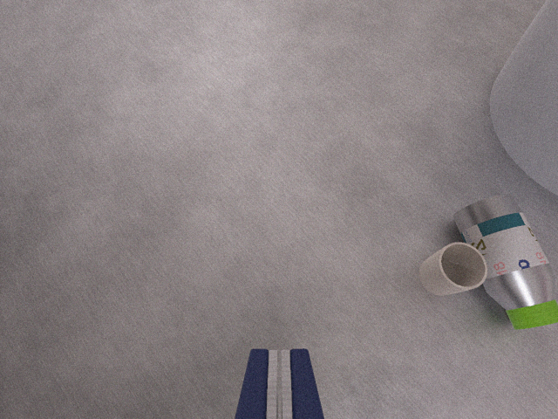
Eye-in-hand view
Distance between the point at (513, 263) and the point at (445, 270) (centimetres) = 4.6
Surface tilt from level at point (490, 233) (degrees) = 43
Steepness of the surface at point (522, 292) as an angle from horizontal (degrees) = 45
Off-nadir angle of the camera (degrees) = 22
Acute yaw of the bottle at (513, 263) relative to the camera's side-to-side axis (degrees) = 77
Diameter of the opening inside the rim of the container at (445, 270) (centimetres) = 2.9
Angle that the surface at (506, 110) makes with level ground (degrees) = 83
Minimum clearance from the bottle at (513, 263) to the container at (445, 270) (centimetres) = 0.6
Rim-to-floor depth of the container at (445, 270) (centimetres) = 3.5
